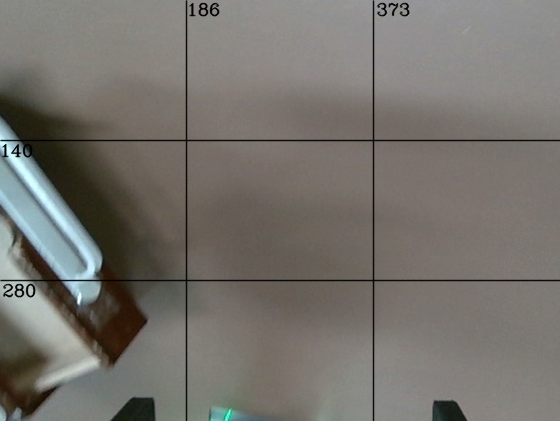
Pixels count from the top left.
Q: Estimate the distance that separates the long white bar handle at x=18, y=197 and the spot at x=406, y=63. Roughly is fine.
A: 0.38 m
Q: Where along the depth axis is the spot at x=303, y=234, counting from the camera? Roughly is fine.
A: 0.57 m
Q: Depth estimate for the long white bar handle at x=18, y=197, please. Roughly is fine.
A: 0.44 m
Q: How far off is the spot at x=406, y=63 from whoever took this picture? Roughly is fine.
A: 0.46 m
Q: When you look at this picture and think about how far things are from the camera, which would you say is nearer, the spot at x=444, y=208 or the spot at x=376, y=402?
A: the spot at x=444, y=208
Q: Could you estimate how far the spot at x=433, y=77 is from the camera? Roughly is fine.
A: 0.46 m
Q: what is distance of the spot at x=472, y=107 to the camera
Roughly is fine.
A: 0.46 m
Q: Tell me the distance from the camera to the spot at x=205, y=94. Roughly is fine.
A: 0.53 m
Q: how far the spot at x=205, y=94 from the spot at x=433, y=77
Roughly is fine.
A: 0.24 m
